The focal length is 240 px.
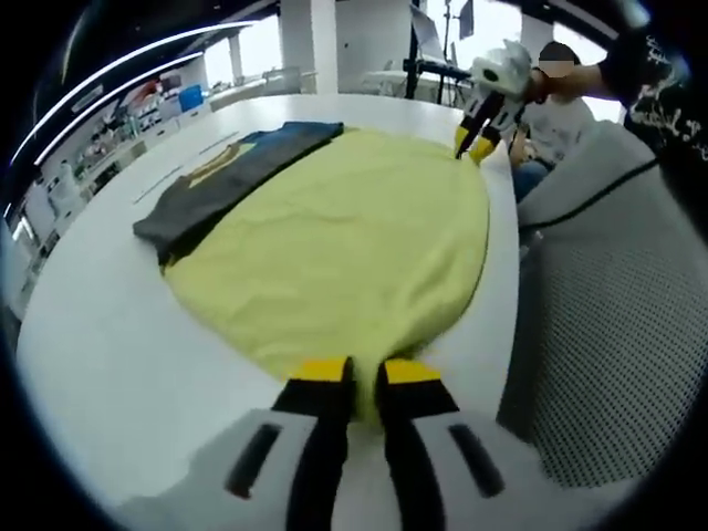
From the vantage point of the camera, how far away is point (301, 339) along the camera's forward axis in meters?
0.131

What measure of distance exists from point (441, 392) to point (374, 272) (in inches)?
3.85

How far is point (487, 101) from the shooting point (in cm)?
24.8

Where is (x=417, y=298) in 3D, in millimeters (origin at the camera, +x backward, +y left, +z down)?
(-146, -35, 24)

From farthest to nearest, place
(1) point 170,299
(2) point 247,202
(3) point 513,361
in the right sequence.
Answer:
(2) point 247,202
(1) point 170,299
(3) point 513,361

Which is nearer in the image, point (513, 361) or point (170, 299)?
point (513, 361)

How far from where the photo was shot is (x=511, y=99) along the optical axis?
0.726 feet

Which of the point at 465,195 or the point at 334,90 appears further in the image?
the point at 334,90

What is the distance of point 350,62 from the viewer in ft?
11.262

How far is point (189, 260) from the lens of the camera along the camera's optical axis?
0.563 ft

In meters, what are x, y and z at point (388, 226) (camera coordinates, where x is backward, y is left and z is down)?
(-0.195, -0.022, -0.030)

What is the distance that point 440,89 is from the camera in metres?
1.399

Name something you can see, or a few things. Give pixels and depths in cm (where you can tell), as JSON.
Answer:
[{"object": "seated person", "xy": [548, 122]}, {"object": "yellow garment", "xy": [343, 243], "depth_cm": 18.2}, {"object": "white table", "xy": [111, 354]}]

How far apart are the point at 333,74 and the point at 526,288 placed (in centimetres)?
477.2

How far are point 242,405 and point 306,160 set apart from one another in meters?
0.283

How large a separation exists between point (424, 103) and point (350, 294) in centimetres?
68.3

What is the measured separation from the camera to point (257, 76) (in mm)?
3320

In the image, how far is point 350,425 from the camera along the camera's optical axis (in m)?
0.099
